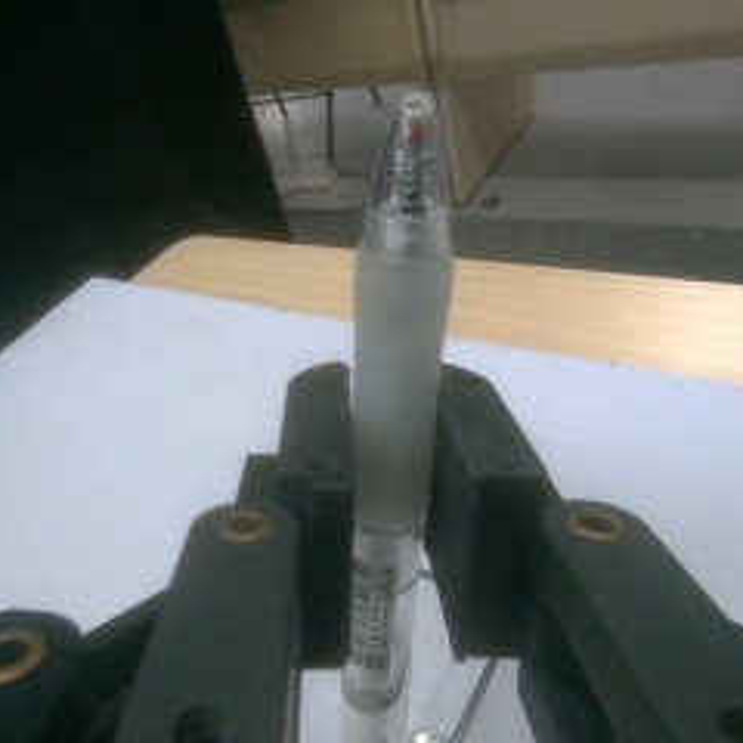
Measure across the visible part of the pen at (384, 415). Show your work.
Real size ~ 1.0 cm
Opposite edges: (354, 415), (434, 417)
Size in the image = sqrt((434 - 354)**2 + (417 - 415)**2) = 80 px
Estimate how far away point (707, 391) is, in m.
0.285
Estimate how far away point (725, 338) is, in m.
0.332
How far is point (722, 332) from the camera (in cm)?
33.6
